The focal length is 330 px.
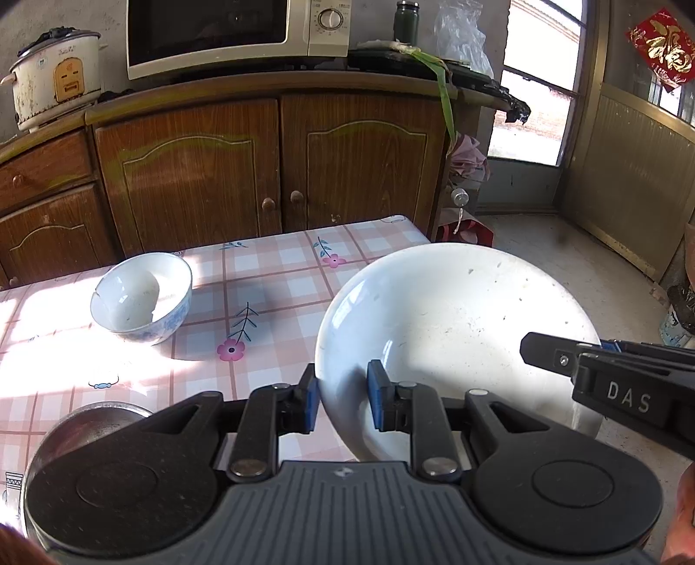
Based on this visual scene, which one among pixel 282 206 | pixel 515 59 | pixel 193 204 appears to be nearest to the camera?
pixel 193 204

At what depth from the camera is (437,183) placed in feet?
2.40

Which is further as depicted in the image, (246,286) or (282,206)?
(282,206)

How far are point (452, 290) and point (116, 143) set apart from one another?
0.63 metres

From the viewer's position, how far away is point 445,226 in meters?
1.00

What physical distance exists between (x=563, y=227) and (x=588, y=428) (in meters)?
2.09

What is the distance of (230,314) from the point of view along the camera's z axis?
37.5cm

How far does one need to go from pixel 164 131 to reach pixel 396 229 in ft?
1.52

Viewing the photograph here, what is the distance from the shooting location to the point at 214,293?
0.40 meters

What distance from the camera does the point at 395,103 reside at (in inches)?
22.55

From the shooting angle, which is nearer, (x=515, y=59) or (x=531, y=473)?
(x=531, y=473)

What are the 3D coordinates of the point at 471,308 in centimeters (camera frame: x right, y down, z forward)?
(7.7, 0.7, 19.1)

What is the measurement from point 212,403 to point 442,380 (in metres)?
0.14

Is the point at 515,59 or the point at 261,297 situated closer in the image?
the point at 261,297

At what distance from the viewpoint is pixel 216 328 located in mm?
359

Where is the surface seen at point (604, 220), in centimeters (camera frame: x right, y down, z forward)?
(160.5, -47.8, 150.2)

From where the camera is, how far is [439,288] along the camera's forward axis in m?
0.19

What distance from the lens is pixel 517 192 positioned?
1.70m

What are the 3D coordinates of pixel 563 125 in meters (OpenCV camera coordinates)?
(1.393, -1.105, 1.519)

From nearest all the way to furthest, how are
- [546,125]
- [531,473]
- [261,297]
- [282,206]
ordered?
[531,473] → [261,297] → [282,206] → [546,125]

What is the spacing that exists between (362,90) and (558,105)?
1.72m

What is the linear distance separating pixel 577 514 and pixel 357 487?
4.2 centimetres

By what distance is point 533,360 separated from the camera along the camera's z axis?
5.81 inches
